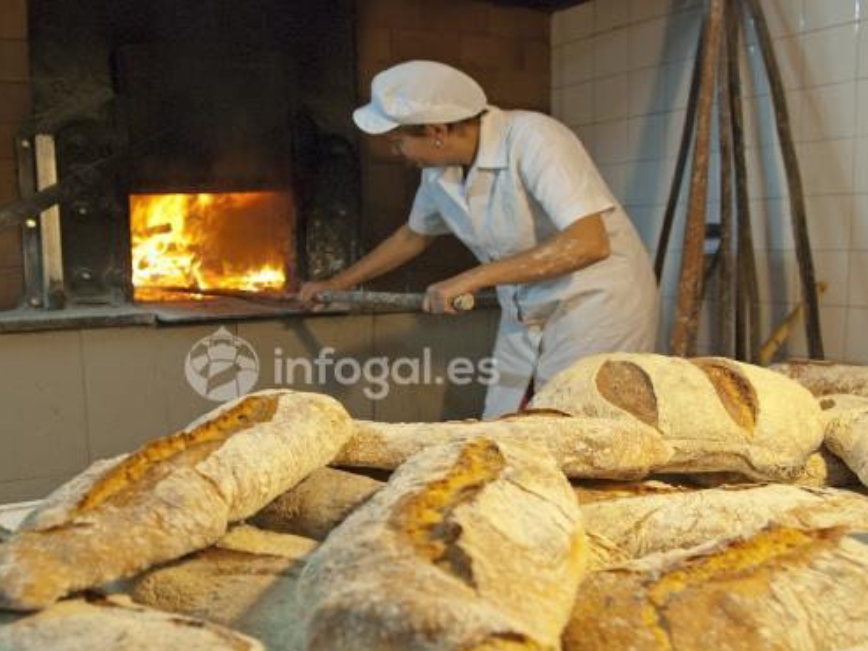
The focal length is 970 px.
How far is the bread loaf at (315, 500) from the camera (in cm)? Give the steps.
Edge pixels: (246, 520), (383, 483)
Actual span ~ 18.9 cm
Span in pixels = sqrt((383 - 246)**2 + (520 - 483)**2) = 142 px
Distance = focal length * actual span / span in pixels = 970 * 18.9 / 142 = 129.1 cm
